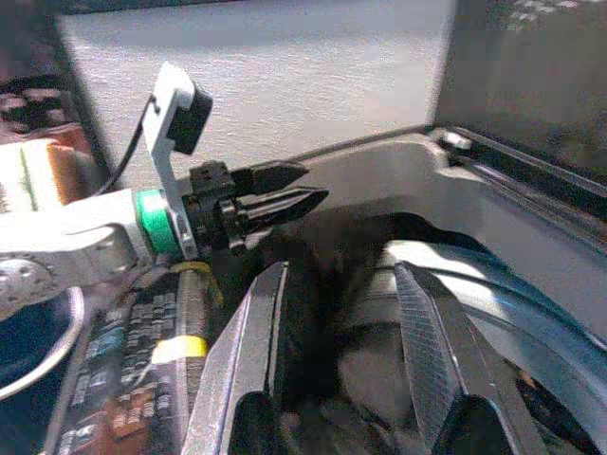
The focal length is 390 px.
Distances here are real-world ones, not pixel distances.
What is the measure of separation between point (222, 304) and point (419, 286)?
249 mm

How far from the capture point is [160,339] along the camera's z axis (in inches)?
9.91

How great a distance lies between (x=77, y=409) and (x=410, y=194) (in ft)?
1.204

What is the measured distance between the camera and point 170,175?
0.243 metres

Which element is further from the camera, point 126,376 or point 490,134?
point 490,134

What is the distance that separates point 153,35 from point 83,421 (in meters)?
0.397

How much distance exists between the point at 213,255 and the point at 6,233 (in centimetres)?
14.1

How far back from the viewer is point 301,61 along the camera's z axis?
0.519 m

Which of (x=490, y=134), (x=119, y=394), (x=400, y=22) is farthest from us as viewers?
(x=400, y=22)

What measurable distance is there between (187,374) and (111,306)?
0.301 ft

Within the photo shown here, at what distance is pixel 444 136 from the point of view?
0.424 m

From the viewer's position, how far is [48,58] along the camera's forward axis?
0.410 m

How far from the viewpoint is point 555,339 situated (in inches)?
16.23

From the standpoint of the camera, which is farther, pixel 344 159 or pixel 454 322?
pixel 344 159

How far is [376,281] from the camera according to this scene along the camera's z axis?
478 mm

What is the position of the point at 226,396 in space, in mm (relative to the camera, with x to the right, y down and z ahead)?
(-13, 30, 66)

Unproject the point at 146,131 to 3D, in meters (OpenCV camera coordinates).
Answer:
(-0.097, -0.056, 0.236)

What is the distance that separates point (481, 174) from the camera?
383mm

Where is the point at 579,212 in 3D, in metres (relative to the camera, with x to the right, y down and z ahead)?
(0.209, -0.007, 0.290)

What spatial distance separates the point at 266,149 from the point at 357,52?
189 millimetres

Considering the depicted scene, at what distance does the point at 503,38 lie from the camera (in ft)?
1.095

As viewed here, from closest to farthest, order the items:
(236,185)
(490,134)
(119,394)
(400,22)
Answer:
(119,394) → (236,185) → (490,134) → (400,22)

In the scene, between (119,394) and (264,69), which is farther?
(264,69)
